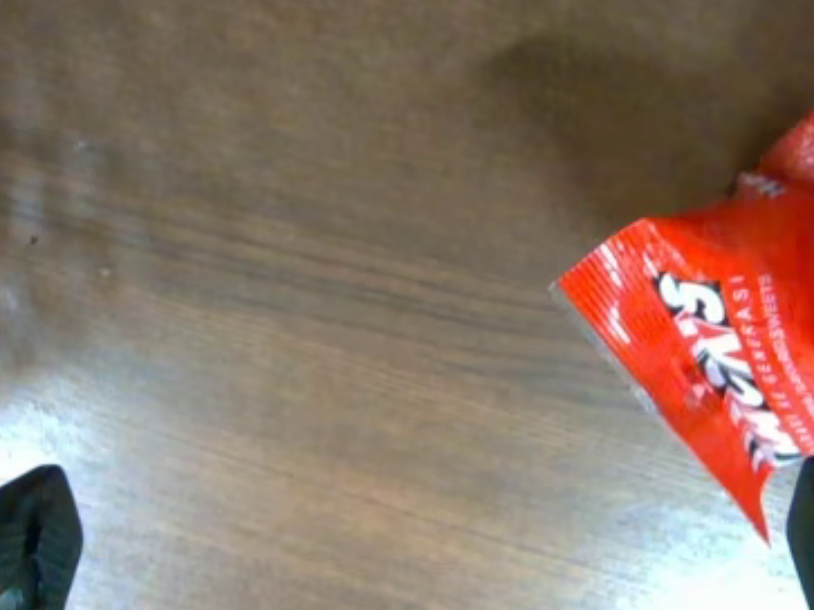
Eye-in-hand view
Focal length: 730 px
How far does the red snack packet at (788,303) lie from the point of view of this shot?
approx. 18.1 centimetres
Does the red snack packet at (788,303) lie left or right of the jaws?
right
